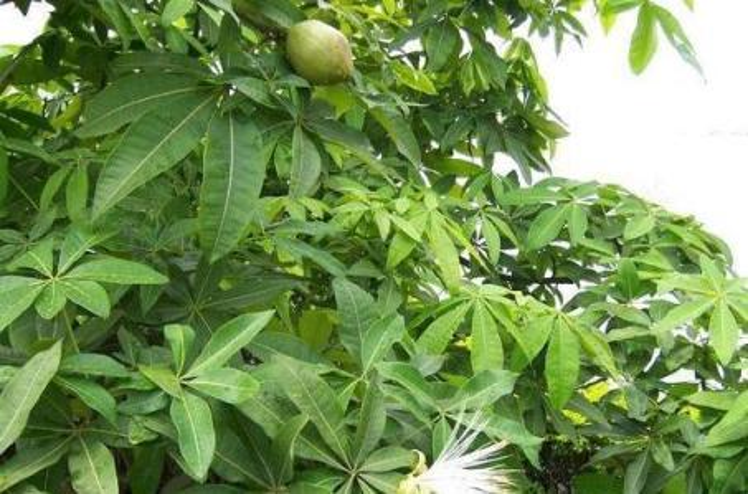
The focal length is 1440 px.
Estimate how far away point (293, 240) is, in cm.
215.7
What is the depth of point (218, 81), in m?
1.840
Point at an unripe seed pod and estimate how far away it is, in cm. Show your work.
Location: (319, 53)
Opposite edges: (291, 28), (349, 78)
Span in pixels = sqrt((349 - 291)^2 + (78 - 28)^2) = 77 px
Actual span ≈ 10.0 cm
Depth = focal length * actual span / span in pixels = 1440 * 10.0 / 77 = 187.0 cm
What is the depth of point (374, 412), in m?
1.827
